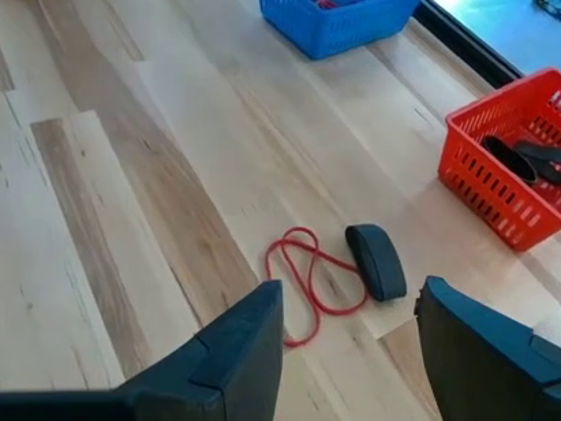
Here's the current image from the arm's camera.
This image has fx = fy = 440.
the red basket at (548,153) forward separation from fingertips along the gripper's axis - 266 mm
